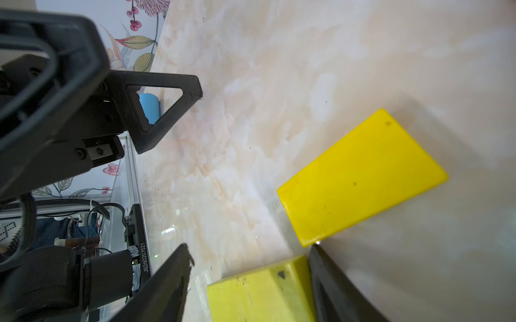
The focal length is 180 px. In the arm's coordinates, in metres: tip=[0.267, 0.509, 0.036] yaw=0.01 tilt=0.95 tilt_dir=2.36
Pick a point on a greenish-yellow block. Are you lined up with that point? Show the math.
Greenish-yellow block: pixel (260, 289)
Where the gripper would land if lowered straight down: (279, 248)
Error right in the image ~ -0.004 m
Error up in the image ~ -0.018 m
Image right, in the arm's axes = (cos(yaw), sin(yaw)) = (cos(0.01), sin(0.01)) = (1.000, 0.010)
Image up, in the arm's axes = (-sin(yaw), cos(yaw)) = (-0.010, 1.000)
Move = error right * image right + error up * image up = -0.004 * (1.000, 0.010) + (-0.018) * (-0.010, 1.000) = (-0.004, -0.018) m
New position = tip + move = (0.267, 0.509) + (-0.004, -0.018) = (0.263, 0.491) m
Length of the move = sqrt((-0.004)**2 + (-0.018)**2) = 0.018 m
Lined up (within 0.02 m)? 0.018 < 0.02, so yes
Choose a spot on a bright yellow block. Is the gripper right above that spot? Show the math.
Bright yellow block: pixel (359, 178)
Where the gripper would land if lowered straight down: (279, 248)
Error right in the image ~ 0.050 m
Error up in the image ~ 0.039 m
Image right, in the arm's axes = (cos(yaw), sin(yaw)) = (cos(0.01), sin(0.01)) = (1.000, 0.010)
Image up, in the arm's axes = (-sin(yaw), cos(yaw)) = (-0.010, 1.000)
Move = error right * image right + error up * image up = 0.050 * (1.000, 0.010) + 0.039 * (-0.010, 1.000) = (0.050, 0.040) m
New position = tip + move = (0.267, 0.509) + (0.050, 0.040) = (0.317, 0.549) m
Length of the move = sqrt(0.050**2 + 0.040**2) = 0.064 m
Lined up (within 0.02 m)? 0.064 >= 0.02, so no
